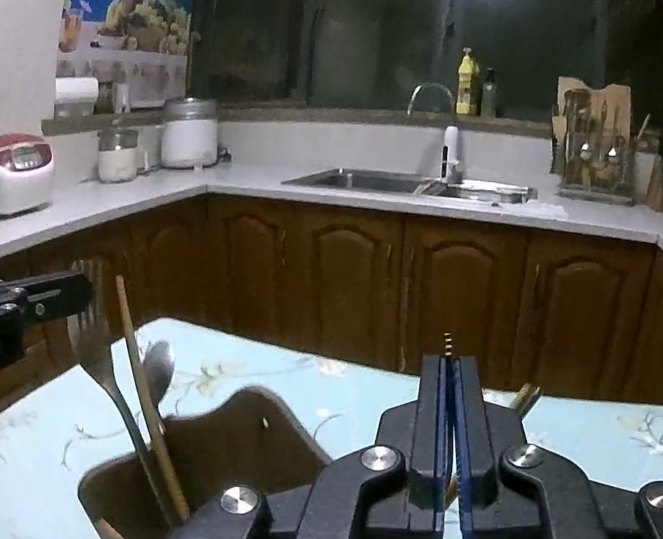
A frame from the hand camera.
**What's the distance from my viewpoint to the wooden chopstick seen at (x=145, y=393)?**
0.7 feet

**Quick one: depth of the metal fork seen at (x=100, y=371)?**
0.6 feet

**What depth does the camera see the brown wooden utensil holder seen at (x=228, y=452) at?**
0.6 feet

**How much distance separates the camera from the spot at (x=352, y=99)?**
6.4 feet

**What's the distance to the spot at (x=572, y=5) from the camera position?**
4.7 feet

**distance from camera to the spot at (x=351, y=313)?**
4.7 feet

